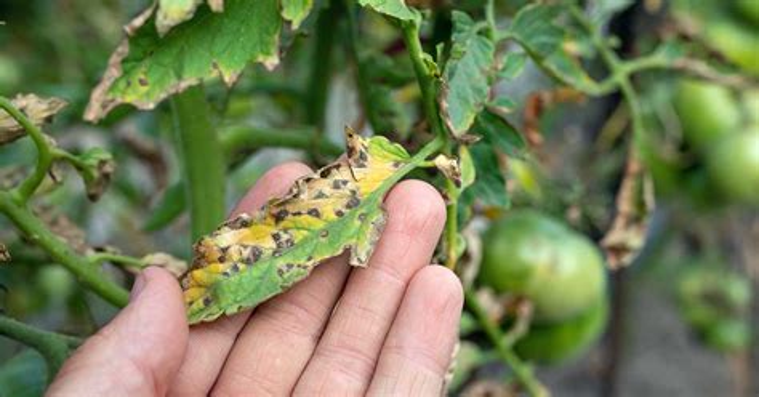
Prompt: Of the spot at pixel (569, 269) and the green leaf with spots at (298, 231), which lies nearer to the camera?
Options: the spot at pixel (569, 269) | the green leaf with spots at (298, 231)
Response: the green leaf with spots at (298, 231)

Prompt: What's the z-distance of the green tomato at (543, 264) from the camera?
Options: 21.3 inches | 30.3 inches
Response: 30.3 inches

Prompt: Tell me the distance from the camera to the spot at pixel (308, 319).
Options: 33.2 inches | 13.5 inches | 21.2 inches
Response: 21.2 inches

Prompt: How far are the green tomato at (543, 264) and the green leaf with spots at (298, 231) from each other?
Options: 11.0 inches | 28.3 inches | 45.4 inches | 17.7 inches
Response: 11.0 inches

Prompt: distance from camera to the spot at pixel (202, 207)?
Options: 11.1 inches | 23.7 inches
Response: 23.7 inches

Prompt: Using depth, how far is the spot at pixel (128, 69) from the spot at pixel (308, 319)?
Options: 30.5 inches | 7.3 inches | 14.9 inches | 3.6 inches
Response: 3.6 inches

